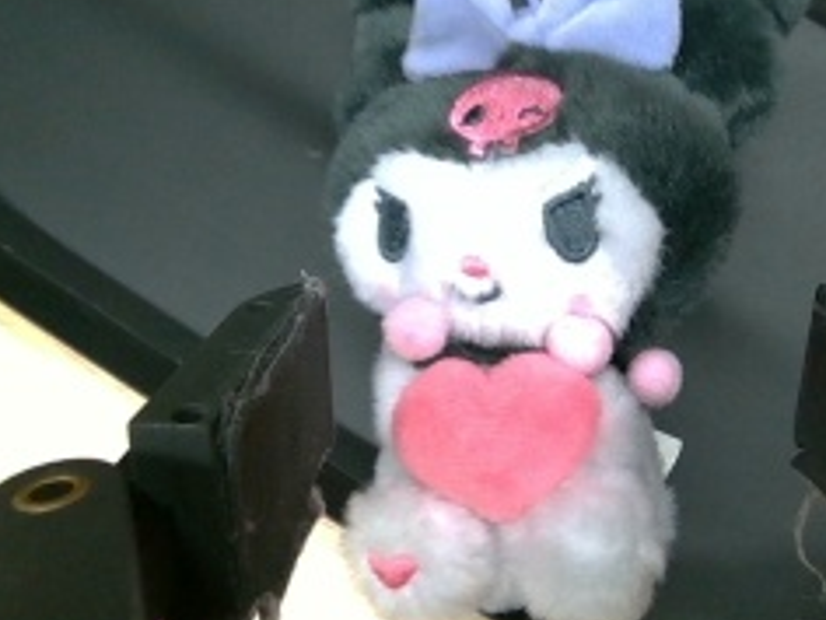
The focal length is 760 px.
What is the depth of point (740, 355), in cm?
16.4
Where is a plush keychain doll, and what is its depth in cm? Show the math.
Pixel: (547, 113)
Opposite edges: (335, 231), (687, 308)
Size in the image = √((687 − 335)² + (308 − 231)²) = 360 px
True size ≈ 6.3 cm
Depth = focal length × true size / size in the image = 760 × 6.3 / 360 = 13.3 cm
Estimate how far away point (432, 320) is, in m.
0.122
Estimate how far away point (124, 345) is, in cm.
16.5
